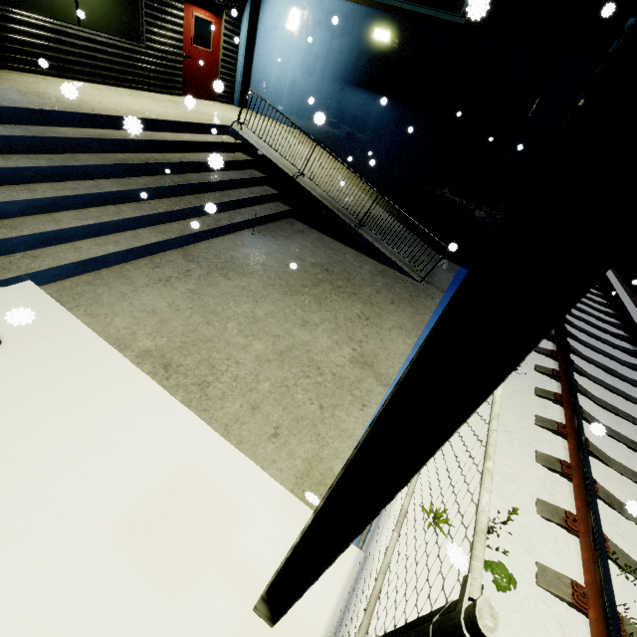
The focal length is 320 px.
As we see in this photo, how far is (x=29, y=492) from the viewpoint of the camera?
242 cm

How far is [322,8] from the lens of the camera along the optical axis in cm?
942

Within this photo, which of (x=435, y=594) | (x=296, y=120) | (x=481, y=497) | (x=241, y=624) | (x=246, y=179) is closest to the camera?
(x=481, y=497)

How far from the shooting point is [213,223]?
659 cm

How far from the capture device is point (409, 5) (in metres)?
8.41

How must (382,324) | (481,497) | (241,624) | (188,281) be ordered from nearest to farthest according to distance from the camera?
(481,497)
(241,624)
(188,281)
(382,324)

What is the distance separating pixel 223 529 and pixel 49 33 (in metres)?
10.2

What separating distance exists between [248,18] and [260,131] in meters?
4.23

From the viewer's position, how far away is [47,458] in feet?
8.63

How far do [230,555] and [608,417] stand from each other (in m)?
6.36

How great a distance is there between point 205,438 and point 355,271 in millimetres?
5089

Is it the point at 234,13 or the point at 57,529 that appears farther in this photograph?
the point at 234,13

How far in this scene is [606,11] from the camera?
177 inches

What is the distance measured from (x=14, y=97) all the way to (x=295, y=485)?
7565 mm

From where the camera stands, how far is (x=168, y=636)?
2047 millimetres

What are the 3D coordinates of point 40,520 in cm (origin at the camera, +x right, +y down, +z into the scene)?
(-202, 146, 231)

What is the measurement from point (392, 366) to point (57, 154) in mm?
6519

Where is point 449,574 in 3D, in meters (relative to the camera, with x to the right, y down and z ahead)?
(1.20, 2.35, 2.93)

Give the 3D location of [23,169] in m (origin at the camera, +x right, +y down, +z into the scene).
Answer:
(-4.33, -2.18, 4.67)

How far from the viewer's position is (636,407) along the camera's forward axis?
19.4 feet

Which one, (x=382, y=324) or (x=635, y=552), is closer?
(x=635, y=552)

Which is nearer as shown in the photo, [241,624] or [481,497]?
[481,497]

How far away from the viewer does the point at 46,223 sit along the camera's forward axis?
4.57 meters
